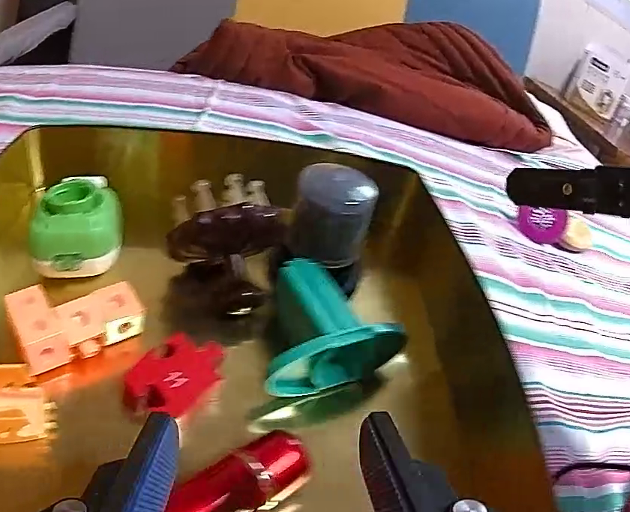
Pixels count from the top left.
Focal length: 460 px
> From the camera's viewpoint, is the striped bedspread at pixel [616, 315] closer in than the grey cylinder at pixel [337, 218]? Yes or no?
No
